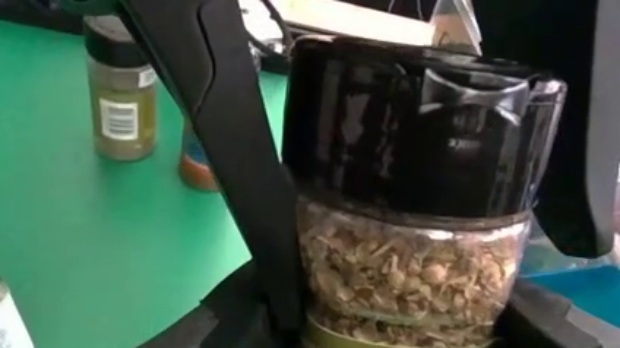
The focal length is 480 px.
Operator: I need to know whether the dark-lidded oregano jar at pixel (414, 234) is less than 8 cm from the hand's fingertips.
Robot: yep
